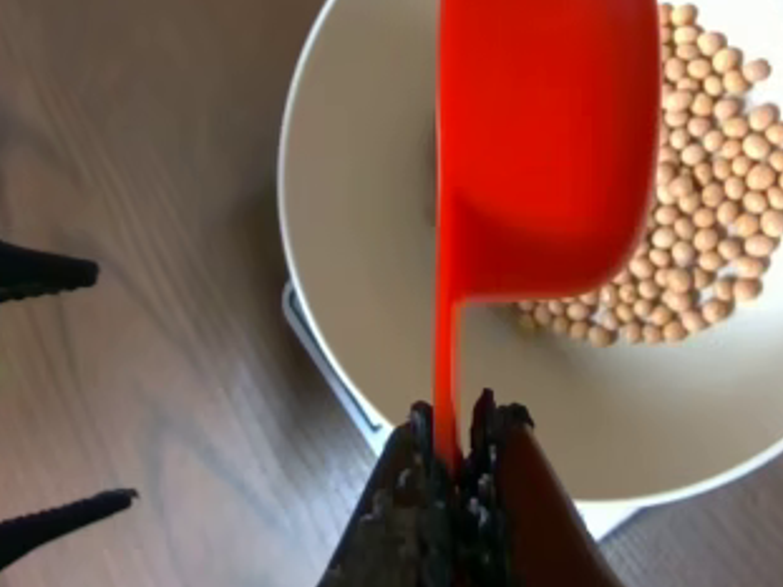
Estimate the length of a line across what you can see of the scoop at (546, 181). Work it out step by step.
Physical size ≈ 2.5 cm
Edges: (438, 181), (649, 182)
Size in pixels = √((649 − 438)² + (182 − 181)²) = 211 px
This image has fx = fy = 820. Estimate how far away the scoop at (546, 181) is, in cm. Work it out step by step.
Distance from the camera = focal length × physical size / size in pixels = 820 × 2.5 / 211 = 9.7 cm
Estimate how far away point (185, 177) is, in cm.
39.7
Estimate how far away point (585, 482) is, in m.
0.200
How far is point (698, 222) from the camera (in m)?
0.243
